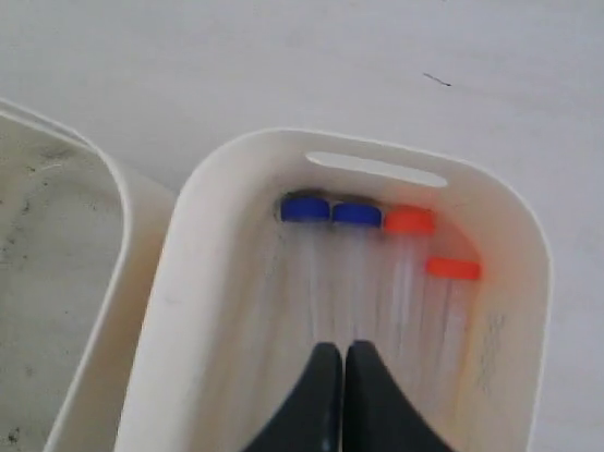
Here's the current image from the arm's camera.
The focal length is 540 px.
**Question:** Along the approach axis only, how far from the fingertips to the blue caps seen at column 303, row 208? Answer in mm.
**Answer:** Around 251 millimetres forward.

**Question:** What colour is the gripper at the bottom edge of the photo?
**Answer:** Black

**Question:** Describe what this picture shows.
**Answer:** A gripper is held over a pale plastic bin containing clear tubes with blue and orange-red caps, with part of another bin to the left.

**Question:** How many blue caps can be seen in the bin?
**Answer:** Two

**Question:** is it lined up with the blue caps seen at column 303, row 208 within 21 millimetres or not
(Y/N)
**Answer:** N

